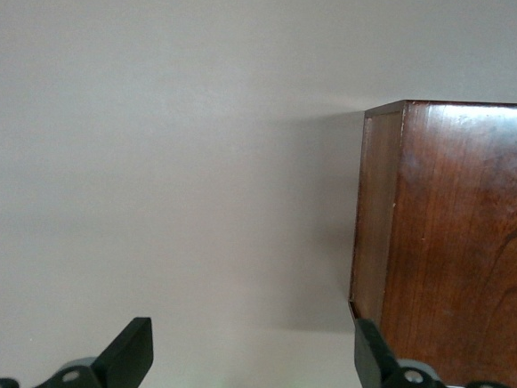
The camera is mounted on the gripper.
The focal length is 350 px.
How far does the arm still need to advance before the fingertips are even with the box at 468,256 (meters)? 0.230
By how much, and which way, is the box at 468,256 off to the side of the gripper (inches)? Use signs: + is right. 9.2
